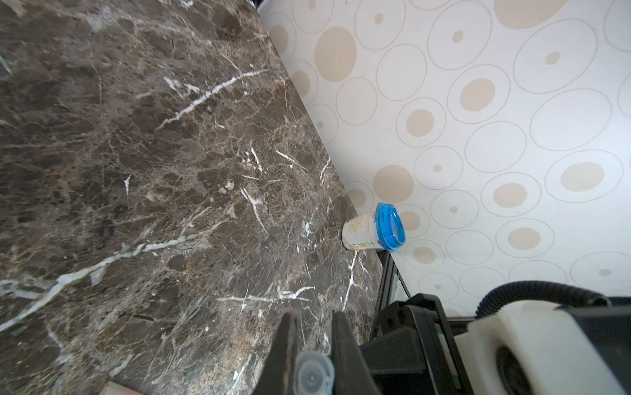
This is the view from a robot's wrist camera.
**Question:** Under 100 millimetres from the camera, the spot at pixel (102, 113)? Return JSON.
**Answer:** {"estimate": false}

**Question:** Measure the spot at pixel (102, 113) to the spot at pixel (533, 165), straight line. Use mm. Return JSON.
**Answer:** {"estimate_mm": 706}

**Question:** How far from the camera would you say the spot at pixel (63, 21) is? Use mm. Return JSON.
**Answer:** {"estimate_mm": 207}

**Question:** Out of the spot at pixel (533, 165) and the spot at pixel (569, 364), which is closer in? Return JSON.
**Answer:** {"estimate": "spot at pixel (569, 364)"}

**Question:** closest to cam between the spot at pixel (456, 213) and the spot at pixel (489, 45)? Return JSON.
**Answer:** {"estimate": "spot at pixel (489, 45)"}

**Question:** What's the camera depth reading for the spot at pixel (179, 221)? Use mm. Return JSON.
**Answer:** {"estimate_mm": 235}

